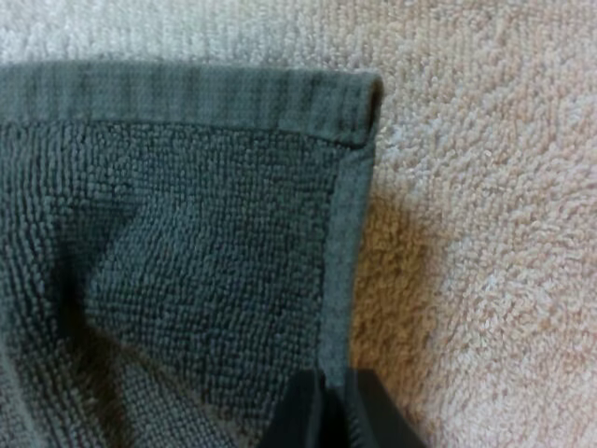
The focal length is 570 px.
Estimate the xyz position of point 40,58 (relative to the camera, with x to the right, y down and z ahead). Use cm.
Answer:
(-6.7, -4.4, 14.5)

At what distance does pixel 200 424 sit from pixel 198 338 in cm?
2.2

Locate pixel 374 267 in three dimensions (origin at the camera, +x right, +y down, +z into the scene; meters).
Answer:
(0.019, 0.010, 0.158)

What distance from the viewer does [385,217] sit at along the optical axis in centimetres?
15.8

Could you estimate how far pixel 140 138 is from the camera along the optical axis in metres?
0.14

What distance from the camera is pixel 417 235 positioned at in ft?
0.52

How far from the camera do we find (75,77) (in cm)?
13.7

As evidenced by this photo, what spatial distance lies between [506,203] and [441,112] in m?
0.03

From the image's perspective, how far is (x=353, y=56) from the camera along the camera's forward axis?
0.501 ft

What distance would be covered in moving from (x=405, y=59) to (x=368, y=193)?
0.132 ft

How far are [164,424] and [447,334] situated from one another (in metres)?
0.08

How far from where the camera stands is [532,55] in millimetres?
157

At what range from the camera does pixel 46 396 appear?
0.452 feet

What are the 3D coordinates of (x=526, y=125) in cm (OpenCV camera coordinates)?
(6.1, -3.0, 15.9)

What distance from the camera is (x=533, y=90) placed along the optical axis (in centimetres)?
15.8

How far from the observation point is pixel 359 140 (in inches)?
5.52

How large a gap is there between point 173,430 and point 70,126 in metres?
0.08

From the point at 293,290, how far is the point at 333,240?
0.053ft
